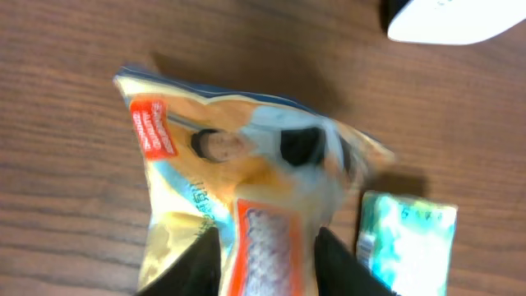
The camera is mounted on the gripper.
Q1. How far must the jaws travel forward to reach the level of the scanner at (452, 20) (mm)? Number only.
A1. 102

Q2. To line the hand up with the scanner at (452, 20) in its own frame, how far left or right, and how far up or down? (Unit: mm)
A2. right: 110 and up: 72

